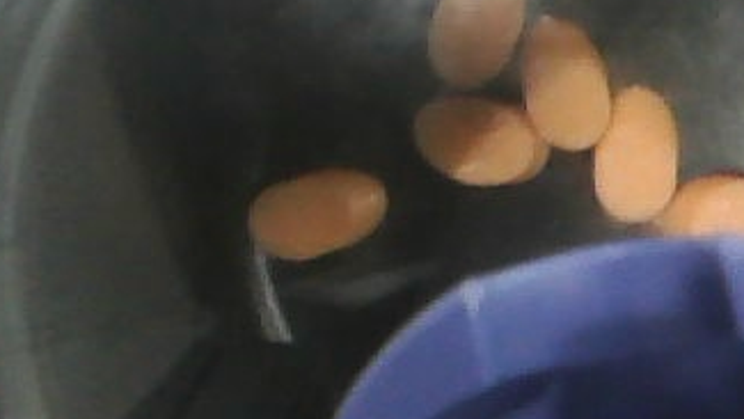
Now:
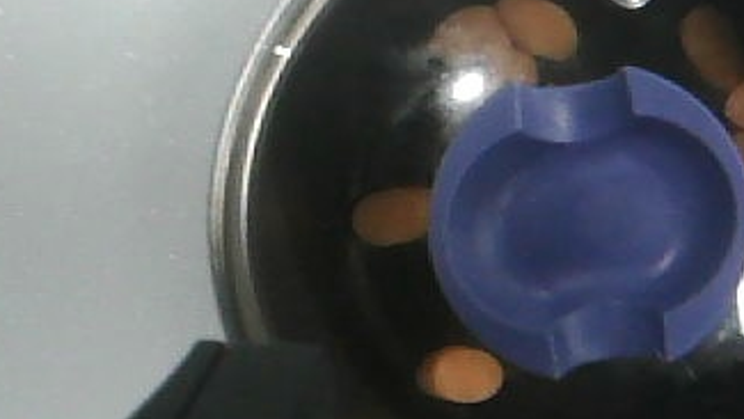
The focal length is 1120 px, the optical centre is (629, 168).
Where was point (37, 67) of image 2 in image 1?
out of view
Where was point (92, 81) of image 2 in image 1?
out of view
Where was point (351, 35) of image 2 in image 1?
[194, 2]
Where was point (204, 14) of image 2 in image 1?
out of view
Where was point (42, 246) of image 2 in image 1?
out of view
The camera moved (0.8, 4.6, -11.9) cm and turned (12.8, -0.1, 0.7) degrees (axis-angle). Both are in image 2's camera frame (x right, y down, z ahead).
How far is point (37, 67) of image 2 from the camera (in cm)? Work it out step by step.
Match in image 1: out of view, so can't triangulate
Estimated depth ≈ 34.2 cm
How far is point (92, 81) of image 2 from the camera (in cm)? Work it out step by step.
Match in image 1: out of view, so can't triangulate
Estimated depth ≈ 34.2 cm
